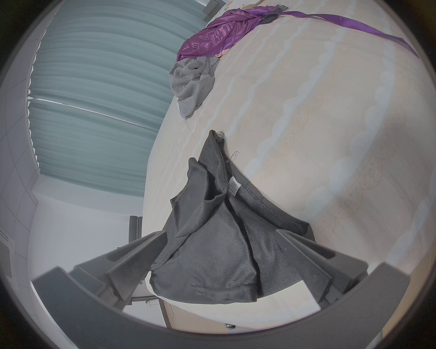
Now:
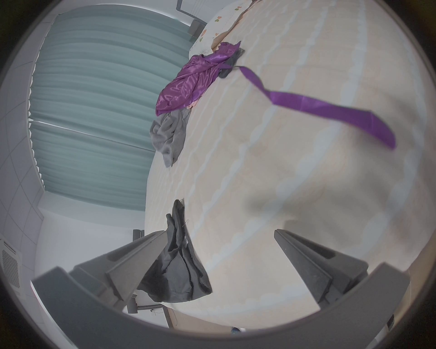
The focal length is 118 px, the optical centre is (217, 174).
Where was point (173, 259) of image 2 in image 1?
[204, 225]
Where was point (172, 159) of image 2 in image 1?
[196, 104]
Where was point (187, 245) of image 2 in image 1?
[238, 190]
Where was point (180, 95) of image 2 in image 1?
[210, 41]
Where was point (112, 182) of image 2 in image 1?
[111, 165]
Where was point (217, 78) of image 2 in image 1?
[258, 25]
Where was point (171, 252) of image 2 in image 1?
[210, 202]
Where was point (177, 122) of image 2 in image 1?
[203, 66]
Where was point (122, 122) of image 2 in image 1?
[126, 98]
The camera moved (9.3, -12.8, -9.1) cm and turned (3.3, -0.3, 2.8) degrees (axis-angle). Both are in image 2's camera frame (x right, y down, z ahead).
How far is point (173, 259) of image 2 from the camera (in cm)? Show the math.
In image 1: (204, 225)
Lens distortion: too large to triangulate
Estimated depth ~ 24.6 cm
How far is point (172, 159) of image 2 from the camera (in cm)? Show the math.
In image 1: (196, 104)
Lens distortion: too large to triangulate
Estimated depth ~ 40.3 cm
